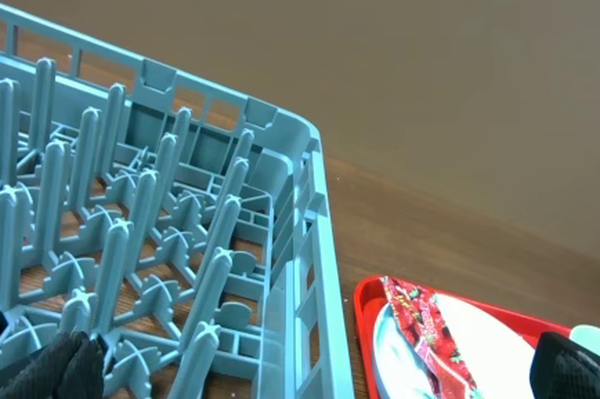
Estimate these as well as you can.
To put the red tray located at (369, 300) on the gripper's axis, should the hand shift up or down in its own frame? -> down
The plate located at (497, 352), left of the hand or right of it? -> right
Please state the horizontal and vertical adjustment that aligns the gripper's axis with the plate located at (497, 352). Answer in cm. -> right 14.7 centimeters and down 20.6 centimeters
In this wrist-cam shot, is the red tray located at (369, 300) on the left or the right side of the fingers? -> right
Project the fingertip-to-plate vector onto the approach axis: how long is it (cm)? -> approximately 20.5 centimeters
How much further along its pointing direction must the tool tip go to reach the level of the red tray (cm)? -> approximately 24.4 centimeters
